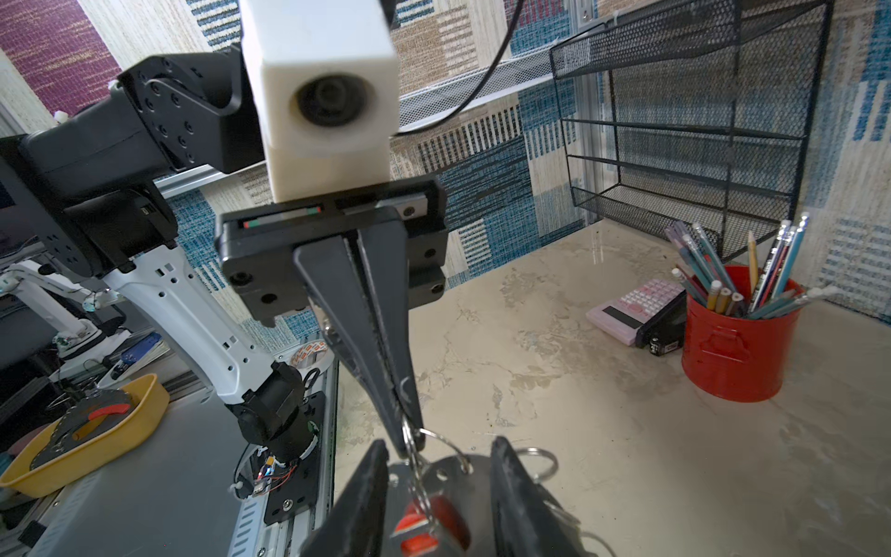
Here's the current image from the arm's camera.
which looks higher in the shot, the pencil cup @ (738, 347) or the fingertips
In the shot, the pencil cup @ (738, 347) appears higher than the fingertips.

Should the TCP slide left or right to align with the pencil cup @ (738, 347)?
To bring the tool in line with the pencil cup @ (738, 347), nudge it right.

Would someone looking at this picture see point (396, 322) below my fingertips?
No.

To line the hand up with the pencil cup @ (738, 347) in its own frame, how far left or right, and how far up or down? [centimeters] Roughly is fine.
The alignment correction needed for the pencil cup @ (738, 347) in the end effector's frame is 31 centimeters right and 12 centimeters down.

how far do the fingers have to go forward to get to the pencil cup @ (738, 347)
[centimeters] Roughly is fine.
In the pointing direction, the distance still to close between the jaws and the pencil cup @ (738, 347) is 19 centimeters.

